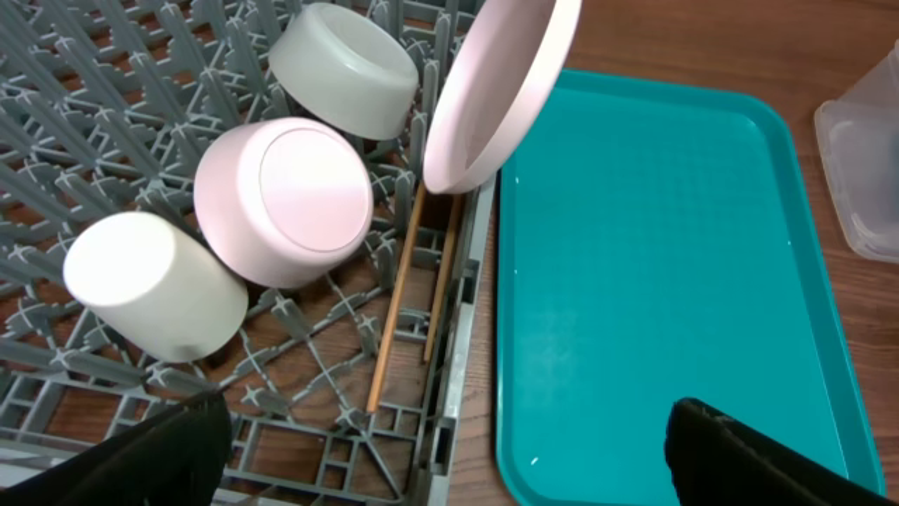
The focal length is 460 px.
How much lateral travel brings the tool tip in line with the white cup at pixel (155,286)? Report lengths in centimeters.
Left by 15.7 centimeters
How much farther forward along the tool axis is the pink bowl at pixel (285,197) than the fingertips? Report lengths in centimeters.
19.3 centimeters
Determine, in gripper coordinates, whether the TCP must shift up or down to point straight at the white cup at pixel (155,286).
Down
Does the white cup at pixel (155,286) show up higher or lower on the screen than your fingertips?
Higher
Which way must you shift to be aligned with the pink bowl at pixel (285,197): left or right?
Left
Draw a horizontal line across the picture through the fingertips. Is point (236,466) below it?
Yes
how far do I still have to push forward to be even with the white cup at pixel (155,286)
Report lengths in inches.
5.4 inches
